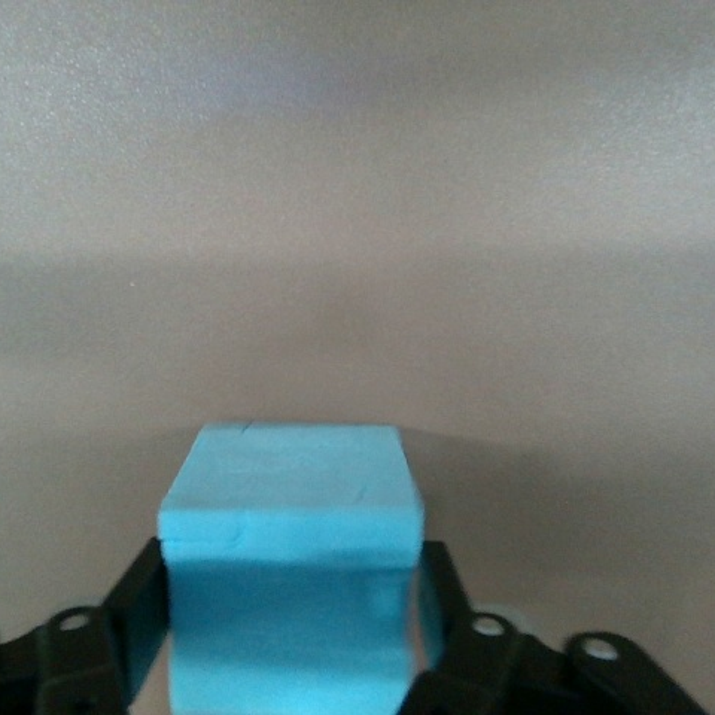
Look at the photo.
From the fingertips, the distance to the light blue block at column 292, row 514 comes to 1.6 in.
